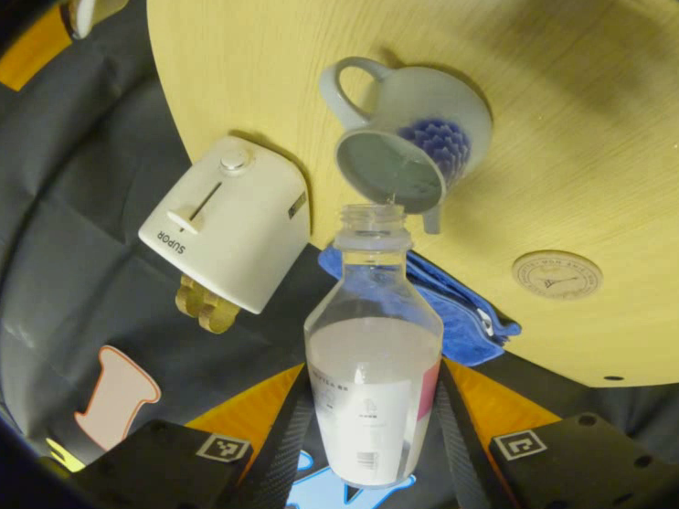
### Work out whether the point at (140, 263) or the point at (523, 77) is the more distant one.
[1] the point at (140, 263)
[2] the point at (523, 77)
1

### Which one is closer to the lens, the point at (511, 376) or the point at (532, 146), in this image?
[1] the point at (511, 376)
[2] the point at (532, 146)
2

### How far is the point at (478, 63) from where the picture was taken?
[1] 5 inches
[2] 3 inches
1

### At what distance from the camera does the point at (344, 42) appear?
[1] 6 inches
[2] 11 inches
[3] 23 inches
1

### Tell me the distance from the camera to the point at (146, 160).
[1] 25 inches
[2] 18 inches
2

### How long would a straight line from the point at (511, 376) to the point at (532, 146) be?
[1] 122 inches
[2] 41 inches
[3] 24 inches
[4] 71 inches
3

